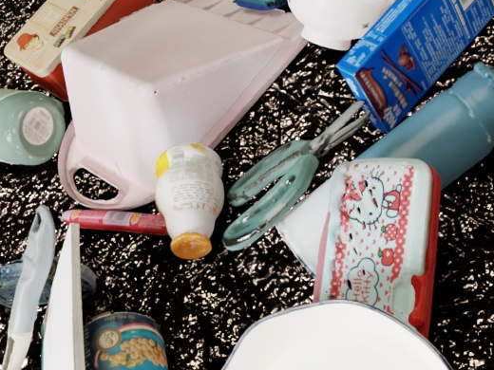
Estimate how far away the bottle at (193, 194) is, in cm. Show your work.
Edge pixels: (189, 143), (189, 259)
True span ≈ 10.5 cm
Span in pixels = 259 - 143 = 116 px
Focal length ≈ 870 px
Depth = focal length * true span / span in pixels = 870 * 10.5 / 116 = 78.8 cm
